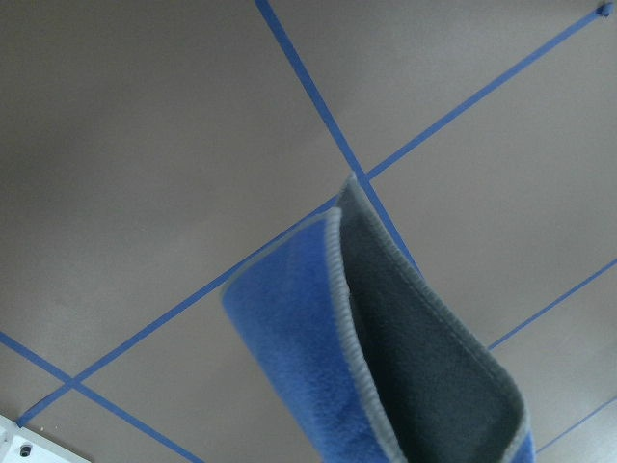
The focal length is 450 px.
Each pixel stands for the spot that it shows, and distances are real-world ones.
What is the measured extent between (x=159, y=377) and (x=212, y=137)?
0.30m

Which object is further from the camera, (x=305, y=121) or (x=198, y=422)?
(x=198, y=422)

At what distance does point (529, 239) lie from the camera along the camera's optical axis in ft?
2.05

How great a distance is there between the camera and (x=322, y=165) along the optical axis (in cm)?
47.3

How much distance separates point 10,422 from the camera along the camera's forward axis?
49.6 cm

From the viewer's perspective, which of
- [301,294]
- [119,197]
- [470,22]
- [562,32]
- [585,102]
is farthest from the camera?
[585,102]

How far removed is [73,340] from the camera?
47.7 centimetres

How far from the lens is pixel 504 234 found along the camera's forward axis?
1.986 ft

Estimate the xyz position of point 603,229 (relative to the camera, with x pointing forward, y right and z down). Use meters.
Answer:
(0.665, 0.437, -0.008)

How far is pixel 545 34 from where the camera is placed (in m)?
0.48

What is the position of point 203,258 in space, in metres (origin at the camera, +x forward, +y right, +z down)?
(0.480, -0.112, 0.025)

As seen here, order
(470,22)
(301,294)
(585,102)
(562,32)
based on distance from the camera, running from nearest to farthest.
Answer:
(301,294)
(470,22)
(562,32)
(585,102)

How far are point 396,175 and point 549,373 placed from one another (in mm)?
547

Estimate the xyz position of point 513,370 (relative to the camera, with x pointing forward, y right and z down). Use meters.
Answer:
(0.762, 0.348, 0.233)

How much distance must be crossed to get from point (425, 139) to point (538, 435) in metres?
0.73

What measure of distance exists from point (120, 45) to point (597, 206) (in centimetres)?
63.9

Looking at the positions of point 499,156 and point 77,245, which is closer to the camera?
point 77,245

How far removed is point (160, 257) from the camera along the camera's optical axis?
0.46m

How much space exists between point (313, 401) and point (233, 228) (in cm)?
31.9

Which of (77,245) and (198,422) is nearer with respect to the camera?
(77,245)

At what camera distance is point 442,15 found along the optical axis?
0.44 meters

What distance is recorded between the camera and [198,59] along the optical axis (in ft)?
1.27

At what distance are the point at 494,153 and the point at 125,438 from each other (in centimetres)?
57.4
